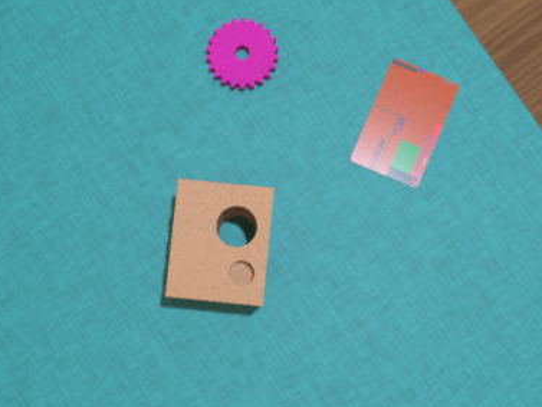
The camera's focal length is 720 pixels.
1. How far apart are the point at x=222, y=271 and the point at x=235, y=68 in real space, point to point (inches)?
6.3
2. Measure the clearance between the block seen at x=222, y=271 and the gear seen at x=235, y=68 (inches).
3.1
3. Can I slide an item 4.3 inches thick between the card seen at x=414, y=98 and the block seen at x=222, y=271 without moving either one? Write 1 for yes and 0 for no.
0
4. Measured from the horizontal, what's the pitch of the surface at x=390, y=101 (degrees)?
0
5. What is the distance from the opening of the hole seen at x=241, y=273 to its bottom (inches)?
0.4
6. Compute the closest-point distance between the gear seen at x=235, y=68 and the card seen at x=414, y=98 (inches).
3.1
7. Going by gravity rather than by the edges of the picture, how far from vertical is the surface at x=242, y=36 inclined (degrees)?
90
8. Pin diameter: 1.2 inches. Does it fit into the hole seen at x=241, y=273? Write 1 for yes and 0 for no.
0
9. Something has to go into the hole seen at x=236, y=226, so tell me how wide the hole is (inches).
1.1
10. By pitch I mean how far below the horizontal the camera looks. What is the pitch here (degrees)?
82
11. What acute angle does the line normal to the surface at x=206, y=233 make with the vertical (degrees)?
0
